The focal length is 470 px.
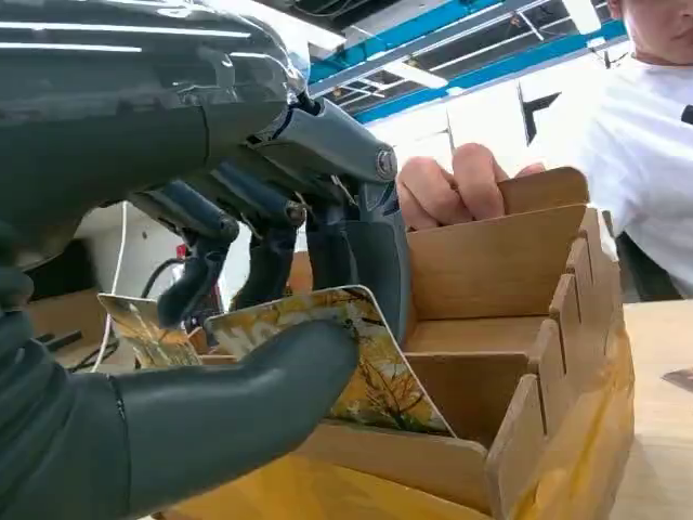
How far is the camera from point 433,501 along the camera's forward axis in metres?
0.122

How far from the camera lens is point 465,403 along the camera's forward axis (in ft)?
0.505

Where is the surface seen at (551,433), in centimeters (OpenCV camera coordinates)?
(6.0, 5.1, 13.3)

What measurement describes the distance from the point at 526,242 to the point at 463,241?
32 millimetres

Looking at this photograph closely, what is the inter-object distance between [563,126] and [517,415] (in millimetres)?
693

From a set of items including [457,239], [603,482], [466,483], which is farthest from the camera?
[457,239]

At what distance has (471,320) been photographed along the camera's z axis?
0.253 meters

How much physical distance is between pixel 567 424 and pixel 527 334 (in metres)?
0.081

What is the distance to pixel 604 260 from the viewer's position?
0.642 feet

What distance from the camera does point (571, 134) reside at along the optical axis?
68.7 cm

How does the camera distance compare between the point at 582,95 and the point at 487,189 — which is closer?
the point at 487,189

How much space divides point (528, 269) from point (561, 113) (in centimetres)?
58.2

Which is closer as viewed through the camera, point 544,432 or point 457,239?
point 544,432

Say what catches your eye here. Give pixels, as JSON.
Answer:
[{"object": "card", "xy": [368, 363]}]

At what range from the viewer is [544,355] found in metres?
0.132

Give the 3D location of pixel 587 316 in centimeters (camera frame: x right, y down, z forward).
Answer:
(8.9, 2.1, 16.8)

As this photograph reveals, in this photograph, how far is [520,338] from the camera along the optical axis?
0.220 metres

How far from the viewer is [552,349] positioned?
0.454ft
